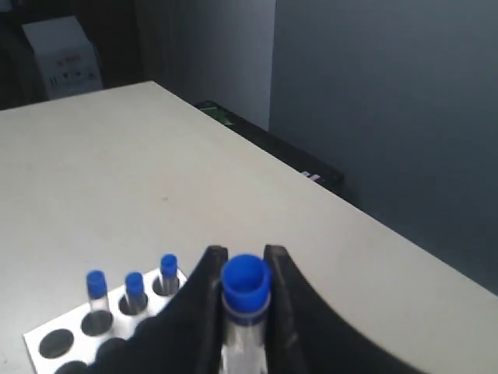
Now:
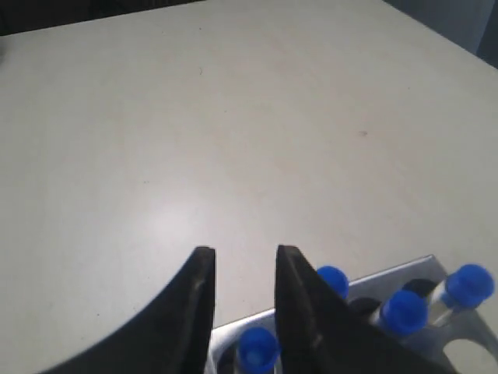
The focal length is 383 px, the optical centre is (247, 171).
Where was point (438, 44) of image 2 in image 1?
[220, 129]
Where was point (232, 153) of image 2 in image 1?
[58, 230]
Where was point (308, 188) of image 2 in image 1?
[121, 245]
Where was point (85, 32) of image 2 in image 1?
out of view
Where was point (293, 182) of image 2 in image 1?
[110, 243]
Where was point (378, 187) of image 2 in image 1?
[173, 235]
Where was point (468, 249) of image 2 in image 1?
hidden
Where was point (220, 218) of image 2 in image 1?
[49, 281]
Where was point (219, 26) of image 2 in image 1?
[45, 126]
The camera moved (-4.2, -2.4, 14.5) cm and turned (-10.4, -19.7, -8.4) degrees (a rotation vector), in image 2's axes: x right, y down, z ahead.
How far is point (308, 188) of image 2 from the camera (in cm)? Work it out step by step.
In image 1: (121, 245)
Lens distortion: small
Corrected for the turn = (121, 245) rotated by (10.4, 19.7, 8.4) degrees = (254, 164)
Disparity in x = 254 - 308 = -54 px
Pixels from centre = 254 - 247 = 7 px
Depth = (focal length · move right - pixels from centre · move ahead) / disparity = (383 · (-4.2) - 7 · 14.5) / (-54) = (-1608.6 - 101.5) / (-54) = -1710.1 / (-54) = 31.7 cm
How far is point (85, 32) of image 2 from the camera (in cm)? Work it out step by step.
In image 1: out of view, so can't triangulate
Depth by eye ≈ 58.2 cm
